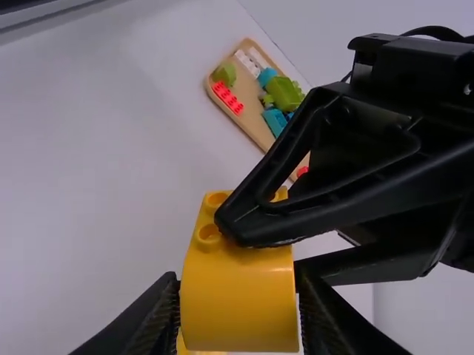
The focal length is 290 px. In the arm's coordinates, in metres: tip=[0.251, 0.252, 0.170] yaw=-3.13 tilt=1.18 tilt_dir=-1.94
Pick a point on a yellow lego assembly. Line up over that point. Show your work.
Yellow lego assembly: pixel (239, 315)
Spot straight below the gripper: (240, 287)
Error right in the picture ≈ -0.010 m
Error up in the picture ≈ -0.011 m
Picture right, in the arm's axes = (cos(yaw), sin(yaw)) = (cos(-3.13), sin(-3.13)) = (-1.000, -0.012)
Picture up, in the arm's axes = (-sin(yaw), cos(yaw)) = (0.012, -1.000)
Move = error right × picture right + error up × picture up = -0.010 × (-1.000, -0.012) + (-0.011) × (0.012, -1.000) = (0.010, 0.011) m
Target = tip + move = (0.251, 0.252) + (0.010, 0.011) = (0.261, 0.263) m
Distance to move = √(0.010² + 0.011²) = 0.015 m
Already lined up (within 0.02 m)? 0.015 < 0.02, so yes
